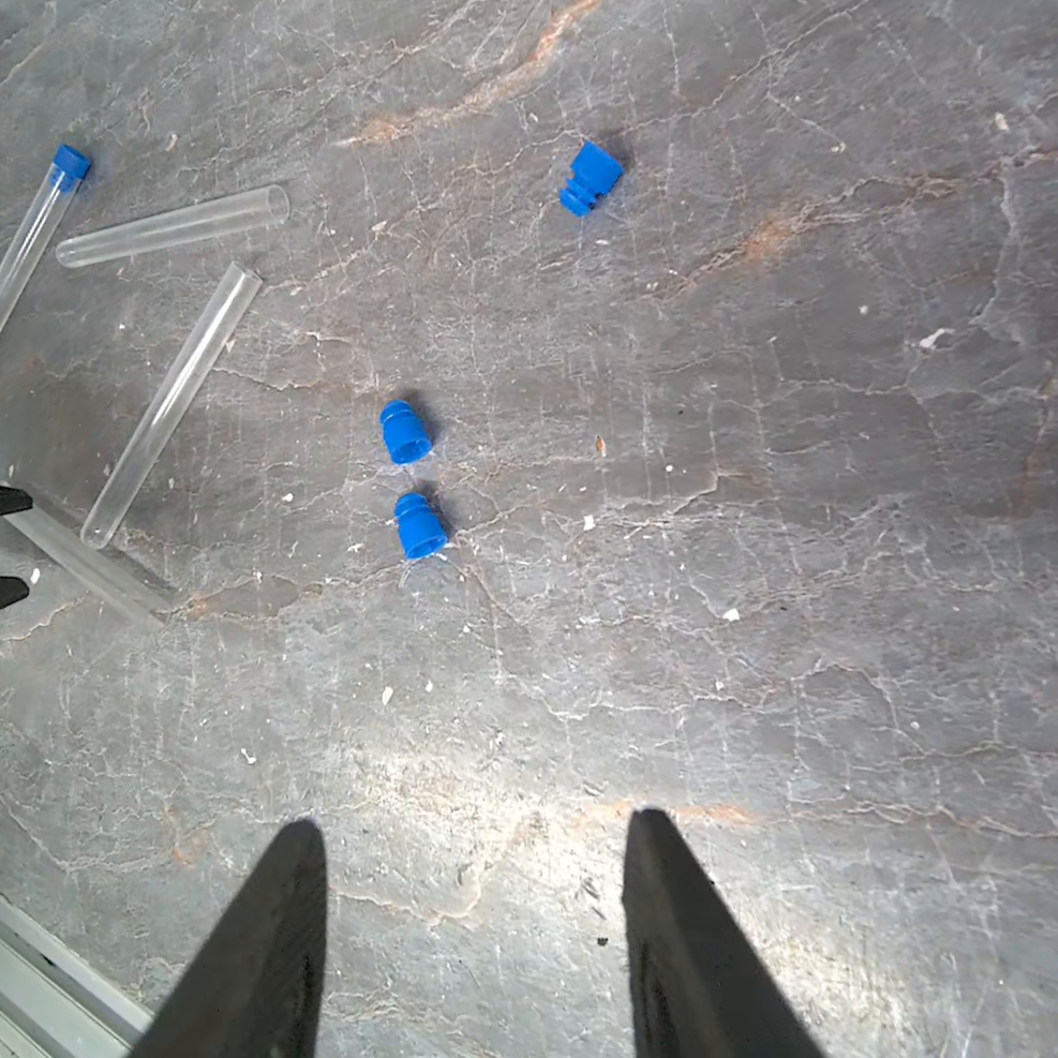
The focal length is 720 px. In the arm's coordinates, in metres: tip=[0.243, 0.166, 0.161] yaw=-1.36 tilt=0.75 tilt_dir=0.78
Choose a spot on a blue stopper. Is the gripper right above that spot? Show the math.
Blue stopper: pixel (420, 530)
Spot straight below the gripper: (682, 709)
Offset right in the picture ≈ -0.089 m
Offset up in the picture ≈ 0.055 m
Picture right, in the arm's axes = (cos(yaw), sin(yaw)) = (cos(-1.36), sin(-1.36)) = (0.209, -0.978)
Picture up, in the arm's axes = (-sin(yaw), cos(yaw)) = (0.978, 0.209)
Move = offset right × picture right + offset up × picture up = -0.089 × (0.209, -0.978) + 0.055 × (0.978, 0.209) = (0.035, 0.099) m
New position = tip + move = (0.243, 0.166) + (0.035, 0.099) = (0.278, 0.265) m
Distance to move = √(0.035² + 0.099²) = 0.105 m
Lined up (within 0.02 m)? 0.105 ≥ 0.02, so no
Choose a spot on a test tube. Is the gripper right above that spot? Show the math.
Test tube: pixel (70, 168)
Spot straight below the gripper: (682, 709)
Offset right in the picture ≈ -0.307 m
Offset up in the picture ≈ 0.241 m
Picture right, in the arm's axes = (cos(yaw), sin(yaw)) = (cos(-1.36), sin(-1.36)) = (0.209, -0.978)
Picture up, in the arm's axes = (-sin(yaw), cos(yaw)) = (0.978, 0.209)
Move = offset right × picture right + offset up × picture up = -0.307 × (0.209, -0.978) + 0.241 × (0.978, 0.209) = (0.172, 0.351) m
New position = tip + move = (0.243, 0.166) + (0.172, 0.351) = (0.415, 0.517) m
Distance to move = √(0.172² + 0.351²) = 0.391 m
Lined up (within 0.02 m)? 0.391 ≥ 0.02, so no
